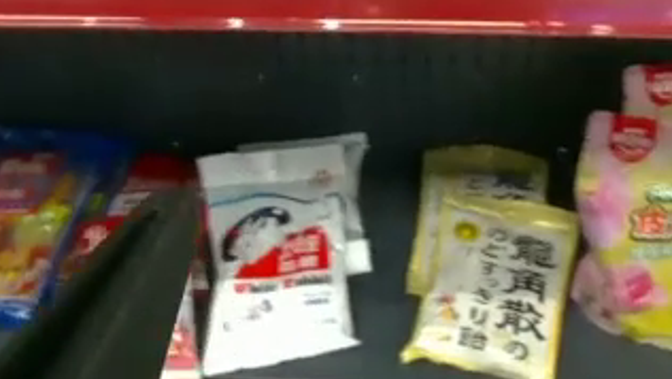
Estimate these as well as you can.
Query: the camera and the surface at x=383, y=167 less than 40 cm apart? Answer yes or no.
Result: no
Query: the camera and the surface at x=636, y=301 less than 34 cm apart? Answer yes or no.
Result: no
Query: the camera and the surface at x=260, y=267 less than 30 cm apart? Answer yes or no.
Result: no
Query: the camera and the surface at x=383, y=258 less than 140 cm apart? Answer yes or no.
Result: yes
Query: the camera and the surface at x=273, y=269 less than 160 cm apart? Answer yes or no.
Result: yes
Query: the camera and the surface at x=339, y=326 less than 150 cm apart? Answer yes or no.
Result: yes
